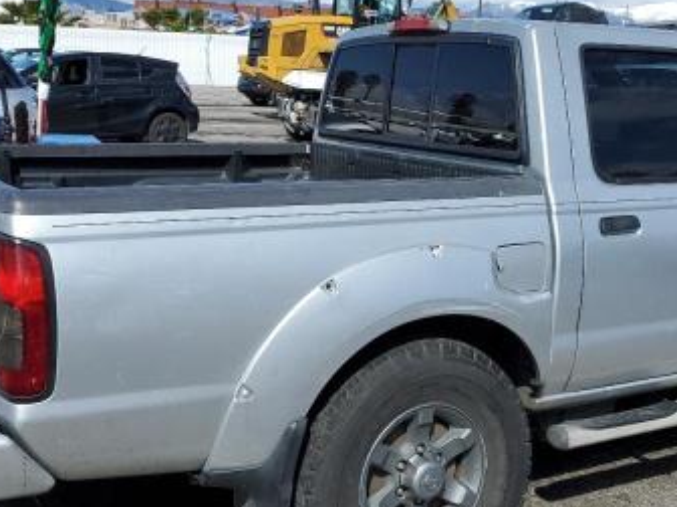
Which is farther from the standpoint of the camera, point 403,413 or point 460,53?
point 460,53

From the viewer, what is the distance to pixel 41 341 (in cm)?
290

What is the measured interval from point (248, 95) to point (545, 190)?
2741 cm

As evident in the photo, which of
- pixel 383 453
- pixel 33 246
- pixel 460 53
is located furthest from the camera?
pixel 460 53

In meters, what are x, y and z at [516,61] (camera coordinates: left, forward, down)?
(-0.62, 3.82, -0.67)

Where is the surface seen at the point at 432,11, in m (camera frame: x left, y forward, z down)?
(-0.40, 4.77, -1.05)

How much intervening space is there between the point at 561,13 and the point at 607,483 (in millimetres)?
1912

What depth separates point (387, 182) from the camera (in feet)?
11.2

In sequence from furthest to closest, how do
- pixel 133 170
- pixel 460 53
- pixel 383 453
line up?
pixel 133 170
pixel 460 53
pixel 383 453

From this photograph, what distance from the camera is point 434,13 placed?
15.1 feet

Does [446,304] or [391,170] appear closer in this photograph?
[446,304]

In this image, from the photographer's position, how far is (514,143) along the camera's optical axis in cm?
381

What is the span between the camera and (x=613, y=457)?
15.5 ft

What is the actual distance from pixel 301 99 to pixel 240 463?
16.2 m

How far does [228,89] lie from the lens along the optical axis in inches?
1569

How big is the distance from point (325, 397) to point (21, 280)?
960 mm

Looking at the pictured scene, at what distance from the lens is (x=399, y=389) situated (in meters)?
3.29

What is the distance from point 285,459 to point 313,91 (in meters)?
15.5

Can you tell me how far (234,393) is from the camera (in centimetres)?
312

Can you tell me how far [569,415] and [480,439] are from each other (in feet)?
2.08

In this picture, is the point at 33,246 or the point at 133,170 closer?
the point at 33,246

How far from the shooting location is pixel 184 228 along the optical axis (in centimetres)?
298

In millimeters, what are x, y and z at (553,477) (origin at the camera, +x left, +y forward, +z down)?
(-881, 4528, 925)
